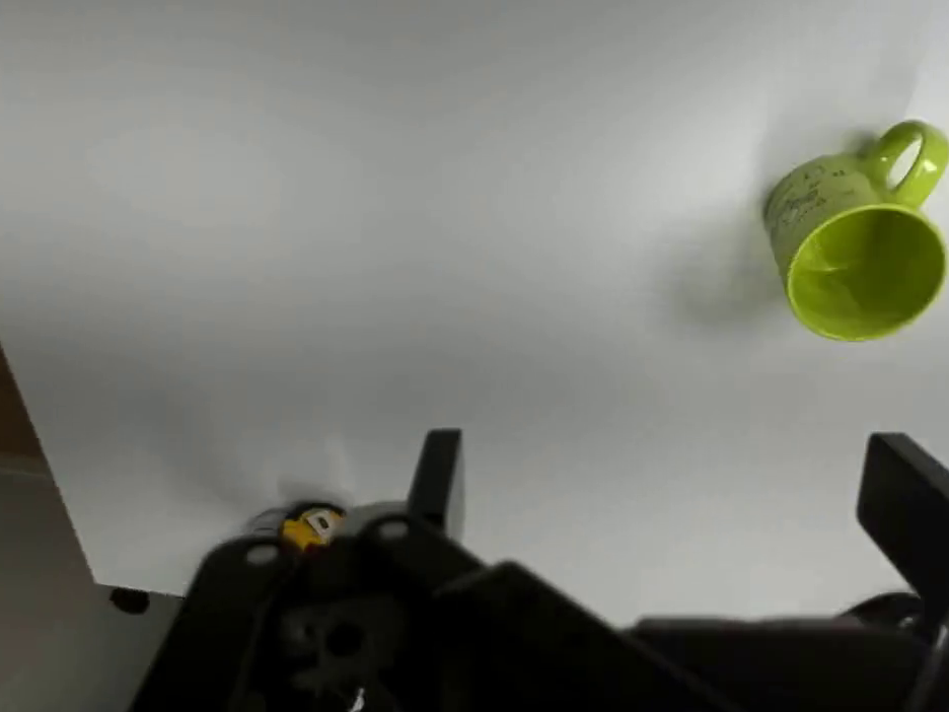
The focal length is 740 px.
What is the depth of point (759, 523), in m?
0.654
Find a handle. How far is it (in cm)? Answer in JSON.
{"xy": [922, 179], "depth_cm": 40.2}
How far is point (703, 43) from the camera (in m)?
0.448
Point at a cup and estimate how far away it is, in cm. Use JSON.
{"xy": [859, 252], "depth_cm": 49.4}
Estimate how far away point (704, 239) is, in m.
0.517
